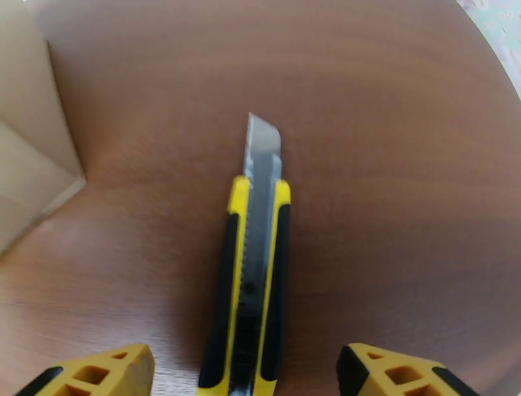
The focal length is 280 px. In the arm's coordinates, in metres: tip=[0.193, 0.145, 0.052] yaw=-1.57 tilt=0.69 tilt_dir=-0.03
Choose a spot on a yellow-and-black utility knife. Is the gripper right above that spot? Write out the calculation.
Yellow-and-black utility knife: pixel (243, 355)
Spot straight below the gripper: (255, 339)
Offset right in the image ≈ -0.006 m
Offset up in the image ≈ -0.008 m
Image right, in the arm's axes = (cos(yaw), sin(yaw)) = (cos(-1.57), sin(-1.57)) = (0.001, -1.000)
Image up, in the arm's axes = (-sin(yaw), cos(yaw)) = (1.000, 0.001)
Move = offset right × image right + offset up × image up = -0.006 × (0.001, -1.000) + (-0.008) × (1.000, 0.001) = (-0.008, 0.006) m
New position = tip + move = (0.193, 0.145) + (-0.008, 0.006) = (0.185, 0.151) m
Length of the move = √((-0.008)² + 0.006²) = 0.010 m
Lined up (within 0.02 m)? 0.010 < 0.02, so yes
